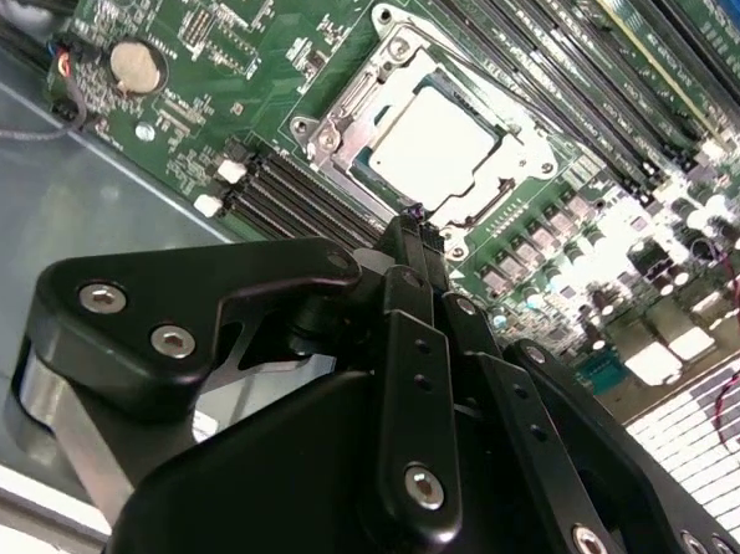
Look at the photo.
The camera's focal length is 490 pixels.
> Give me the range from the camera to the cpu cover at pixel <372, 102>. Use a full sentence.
The camera sees the cpu cover at pixel <372, 102> at a depth of 19.9 cm.
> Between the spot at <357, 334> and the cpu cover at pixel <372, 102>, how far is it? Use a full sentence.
Measured in 3D, the distance from the cpu cover at pixel <372, 102> to the spot at <357, 334> is 12.1 cm.
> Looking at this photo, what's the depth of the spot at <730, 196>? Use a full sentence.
The spot at <730, 196> sits 21.9 cm from the camera.
